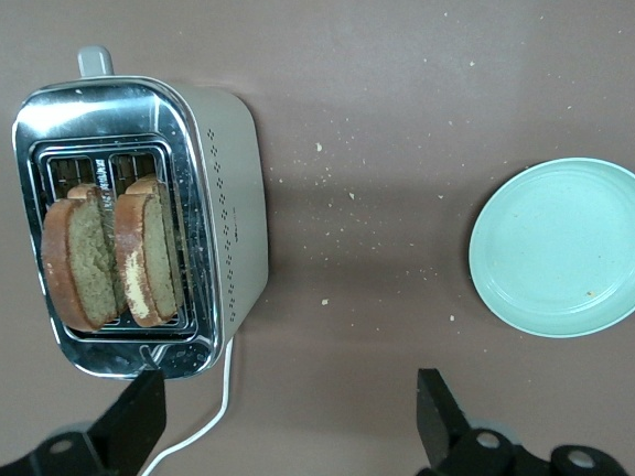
Give the two-axis move, ignoring depth, that centers the gripper on the slice at pixel column 77, row 260. Use centimeters.
15.9 left and 2.0 up
The blue plate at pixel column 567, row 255: still ahead of the fingertips after they advance 10 cm in the direction they face?
yes
Is the toaster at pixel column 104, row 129 still farther away than 8 cm along the line the tool tip is pointing?
yes
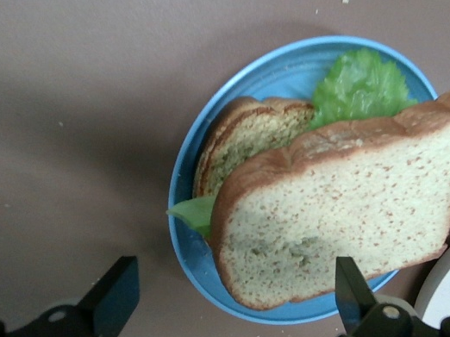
Give the two-axis move, ignoring depth, that centers the gripper on the green lettuce leaf at pixel column 362, row 87. Use centimeters.
6.8 right and 8.7 up
The green lettuce leaf at pixel column 362, row 87: still ahead of the fingertips after they advance 5 cm in the direction they face?
no
Is the blue plate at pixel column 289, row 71 still farther away than 6 cm along the line the tool tip is pointing?
no
